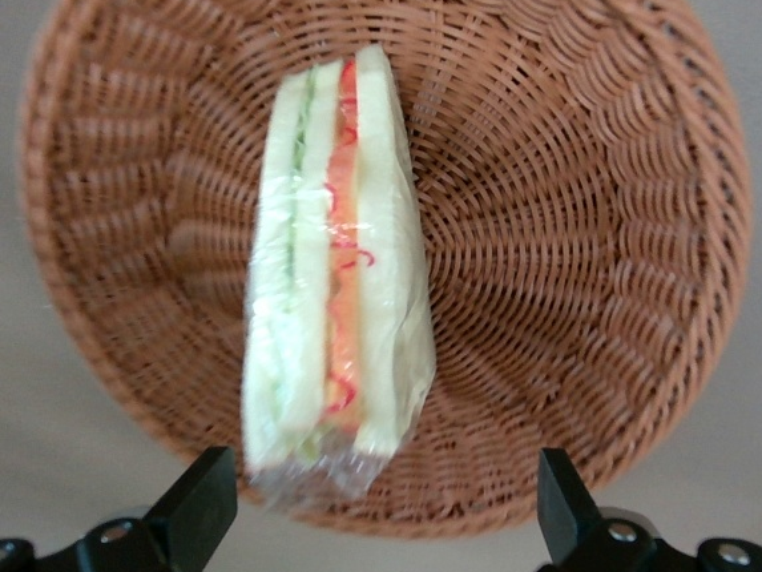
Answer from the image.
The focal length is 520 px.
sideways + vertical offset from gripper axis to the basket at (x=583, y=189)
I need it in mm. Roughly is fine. 82 to the right; 85 up
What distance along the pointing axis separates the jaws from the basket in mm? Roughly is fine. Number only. 84
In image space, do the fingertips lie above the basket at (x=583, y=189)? no
